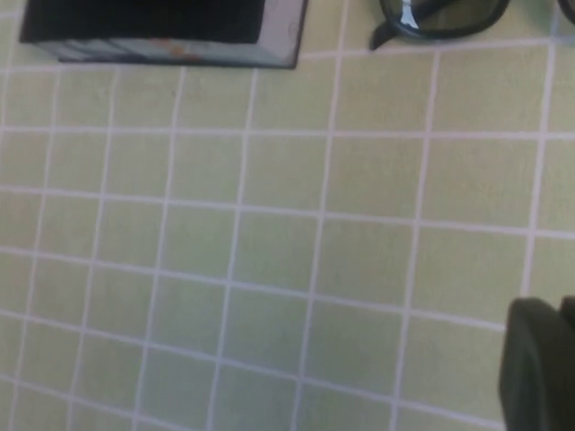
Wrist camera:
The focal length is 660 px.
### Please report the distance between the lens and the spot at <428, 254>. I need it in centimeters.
about 29.9 cm

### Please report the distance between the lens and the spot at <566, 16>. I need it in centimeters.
about 27.8 cm

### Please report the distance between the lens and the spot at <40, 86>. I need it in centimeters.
about 45.7 cm

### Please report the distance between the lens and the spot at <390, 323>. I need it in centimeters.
about 30.5 cm

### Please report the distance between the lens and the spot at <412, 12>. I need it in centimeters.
about 31.5 cm

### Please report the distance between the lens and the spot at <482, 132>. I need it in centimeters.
about 29.4 cm

